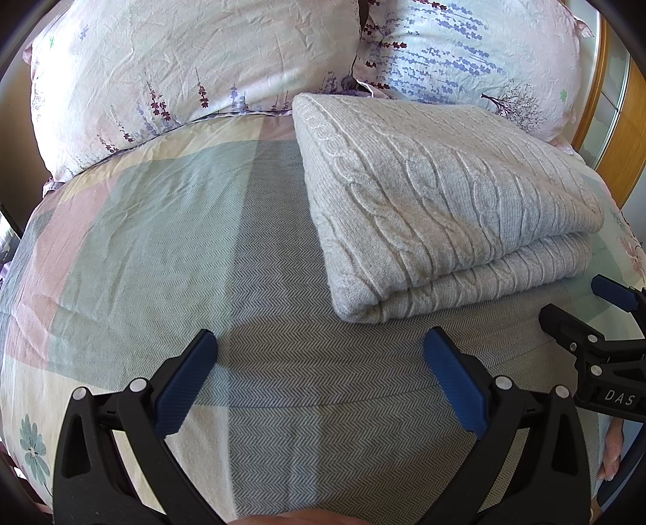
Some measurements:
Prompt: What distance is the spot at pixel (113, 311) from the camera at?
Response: approx. 10.4 cm

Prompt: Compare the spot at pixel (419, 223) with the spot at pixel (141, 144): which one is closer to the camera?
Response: the spot at pixel (419, 223)

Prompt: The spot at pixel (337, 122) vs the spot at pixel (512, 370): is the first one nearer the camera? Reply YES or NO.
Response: NO

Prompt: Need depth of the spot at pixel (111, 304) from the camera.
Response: approx. 10.6 cm

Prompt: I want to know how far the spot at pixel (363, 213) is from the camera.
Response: approx. 9.8 cm

